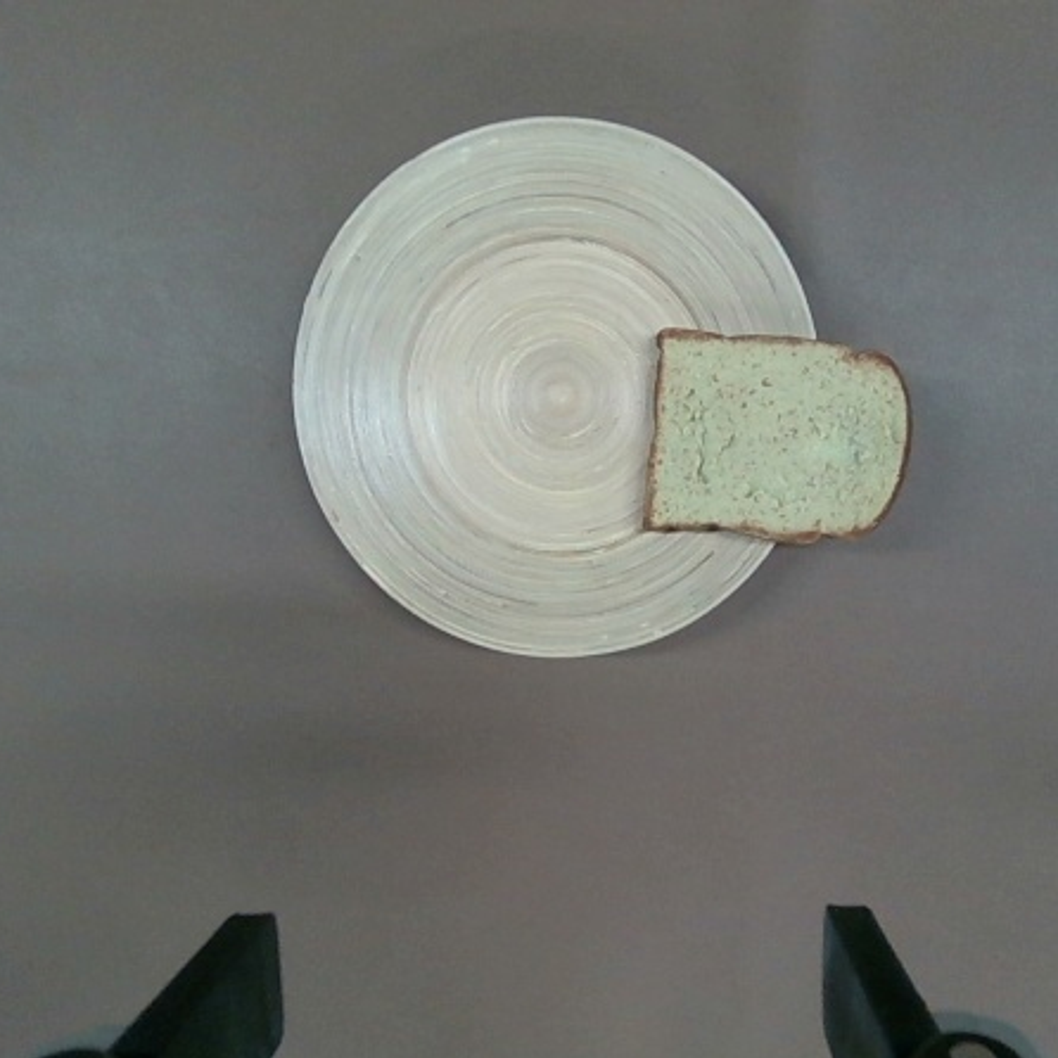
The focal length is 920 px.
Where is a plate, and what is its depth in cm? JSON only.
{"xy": [489, 475], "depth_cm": 55.4}
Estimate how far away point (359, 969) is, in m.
0.611
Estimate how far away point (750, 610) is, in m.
0.571
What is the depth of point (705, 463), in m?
0.518
